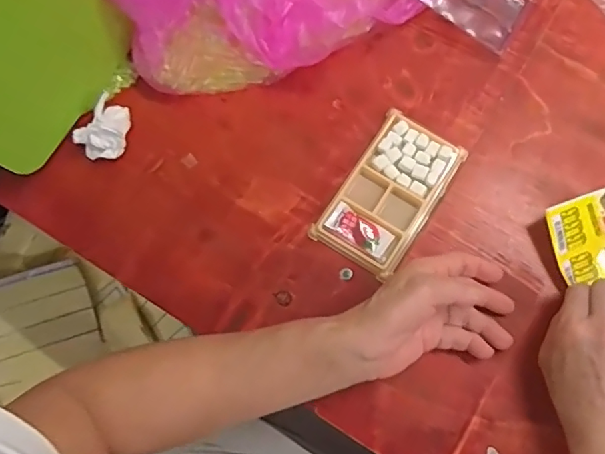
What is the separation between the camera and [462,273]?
0.403 meters

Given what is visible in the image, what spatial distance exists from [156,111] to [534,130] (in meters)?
0.347

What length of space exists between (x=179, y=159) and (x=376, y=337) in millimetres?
252

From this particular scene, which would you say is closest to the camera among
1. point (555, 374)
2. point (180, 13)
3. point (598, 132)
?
point (555, 374)

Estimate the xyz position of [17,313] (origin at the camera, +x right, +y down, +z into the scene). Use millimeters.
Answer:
(-463, 143, 959)

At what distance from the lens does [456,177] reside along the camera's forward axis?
44.2 centimetres

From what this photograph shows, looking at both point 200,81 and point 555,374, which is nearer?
point 555,374

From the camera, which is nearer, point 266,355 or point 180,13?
point 266,355

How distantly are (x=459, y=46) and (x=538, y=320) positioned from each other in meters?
0.264

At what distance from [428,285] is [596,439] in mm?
158

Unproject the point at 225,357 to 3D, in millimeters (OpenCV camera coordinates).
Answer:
(-50, 89, 368)

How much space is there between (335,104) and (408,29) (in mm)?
105

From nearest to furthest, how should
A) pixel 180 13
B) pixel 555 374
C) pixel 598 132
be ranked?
pixel 555 374 → pixel 598 132 → pixel 180 13

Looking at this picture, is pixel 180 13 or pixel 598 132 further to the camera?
pixel 180 13

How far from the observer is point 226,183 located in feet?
1.556

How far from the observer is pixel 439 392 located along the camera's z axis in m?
0.405

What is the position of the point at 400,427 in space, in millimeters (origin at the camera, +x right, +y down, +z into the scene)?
(79, 159, 404)

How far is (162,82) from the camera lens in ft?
1.591

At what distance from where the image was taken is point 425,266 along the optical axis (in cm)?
37.3

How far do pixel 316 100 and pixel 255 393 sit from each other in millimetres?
265

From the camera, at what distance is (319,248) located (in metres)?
0.448

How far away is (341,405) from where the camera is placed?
1.360 feet

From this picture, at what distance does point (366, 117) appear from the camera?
1.549 feet
